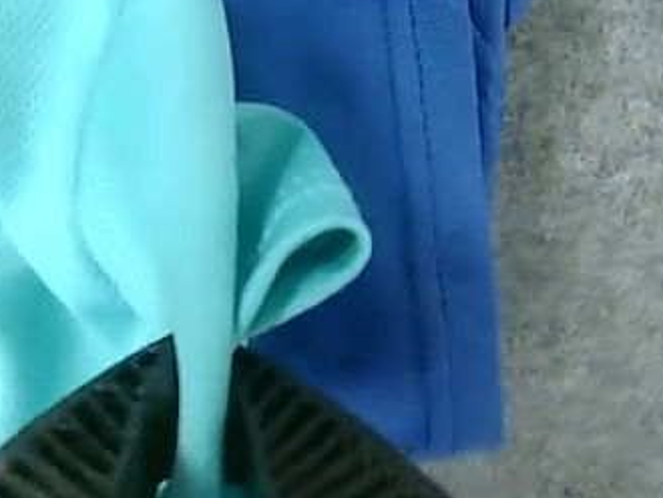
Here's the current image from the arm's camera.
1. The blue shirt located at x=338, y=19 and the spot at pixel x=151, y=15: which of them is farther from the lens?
the blue shirt located at x=338, y=19
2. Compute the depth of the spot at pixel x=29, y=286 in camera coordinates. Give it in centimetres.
~16.4 centimetres
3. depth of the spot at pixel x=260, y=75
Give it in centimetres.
~18.5 centimetres
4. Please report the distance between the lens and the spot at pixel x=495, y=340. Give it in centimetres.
~19.2 centimetres
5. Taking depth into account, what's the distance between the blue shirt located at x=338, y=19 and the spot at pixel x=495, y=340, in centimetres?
~7.3 centimetres
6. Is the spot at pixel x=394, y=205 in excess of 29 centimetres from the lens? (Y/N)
N
